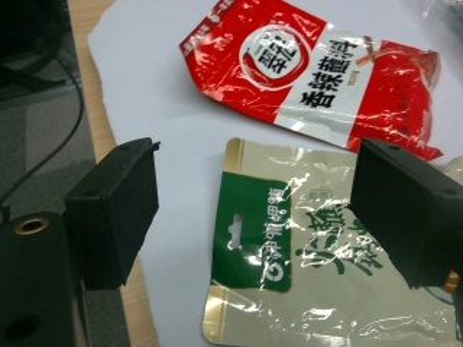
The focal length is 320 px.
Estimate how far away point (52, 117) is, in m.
1.244
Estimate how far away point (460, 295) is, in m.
0.070
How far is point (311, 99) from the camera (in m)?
0.258
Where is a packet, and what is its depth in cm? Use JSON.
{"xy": [326, 83], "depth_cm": 27.2}
